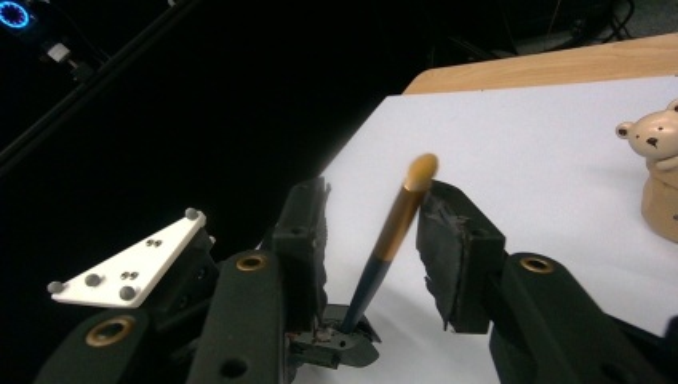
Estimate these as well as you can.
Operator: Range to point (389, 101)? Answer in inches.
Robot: I'd say 24.4 inches.
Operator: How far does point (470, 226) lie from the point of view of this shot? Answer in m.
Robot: Looks like 0.077 metres.
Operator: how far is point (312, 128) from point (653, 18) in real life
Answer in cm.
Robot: 131.2 centimetres or so.
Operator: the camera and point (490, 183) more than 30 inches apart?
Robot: no
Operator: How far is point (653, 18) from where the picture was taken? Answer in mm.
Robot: Its depth is about 1250 millimetres.
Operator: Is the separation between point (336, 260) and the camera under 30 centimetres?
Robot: no
